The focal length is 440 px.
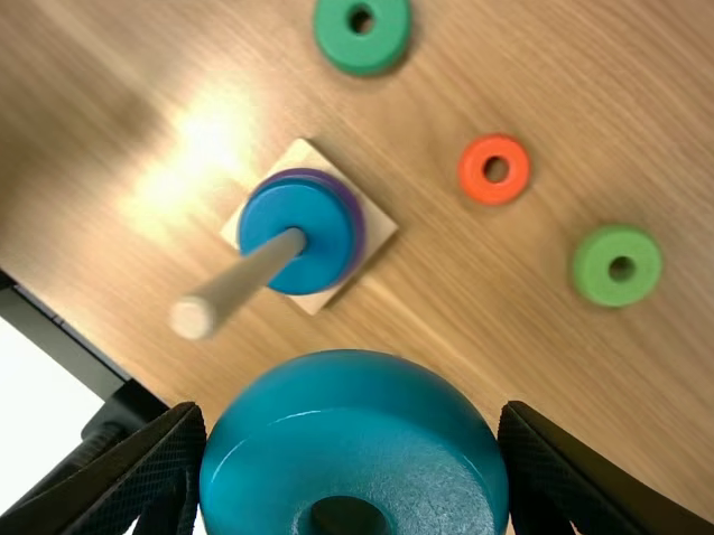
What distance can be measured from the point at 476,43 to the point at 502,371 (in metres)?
0.22

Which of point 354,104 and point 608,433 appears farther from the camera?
point 608,433

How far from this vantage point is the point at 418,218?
29.4 cm

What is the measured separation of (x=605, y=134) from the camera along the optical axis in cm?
27.4

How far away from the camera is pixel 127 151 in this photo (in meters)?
0.30

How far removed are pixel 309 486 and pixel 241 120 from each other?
0.845 ft

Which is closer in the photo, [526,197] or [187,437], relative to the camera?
[187,437]

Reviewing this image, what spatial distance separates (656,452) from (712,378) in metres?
0.07

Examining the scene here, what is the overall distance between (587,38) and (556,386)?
231 millimetres

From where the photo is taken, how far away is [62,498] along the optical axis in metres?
0.06

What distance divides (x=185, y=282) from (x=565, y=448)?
0.29 metres

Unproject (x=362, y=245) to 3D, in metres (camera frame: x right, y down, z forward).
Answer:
(0.003, -0.013, 0.269)

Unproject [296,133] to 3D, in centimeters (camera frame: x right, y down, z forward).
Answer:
(-4.0, -8.8, 28.6)

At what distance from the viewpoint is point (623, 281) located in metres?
0.28

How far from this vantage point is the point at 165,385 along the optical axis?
13.20 inches

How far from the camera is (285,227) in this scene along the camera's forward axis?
0.24 meters

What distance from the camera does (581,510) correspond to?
0.205ft

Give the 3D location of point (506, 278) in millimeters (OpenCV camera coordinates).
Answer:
(102, 7, 299)

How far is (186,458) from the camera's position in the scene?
0.276 ft

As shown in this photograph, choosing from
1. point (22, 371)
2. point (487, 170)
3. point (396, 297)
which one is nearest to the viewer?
point (487, 170)

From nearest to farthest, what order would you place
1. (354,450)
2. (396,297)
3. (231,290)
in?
(354,450), (231,290), (396,297)

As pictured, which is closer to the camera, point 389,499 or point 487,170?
point 389,499

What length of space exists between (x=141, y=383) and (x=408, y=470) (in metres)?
0.32
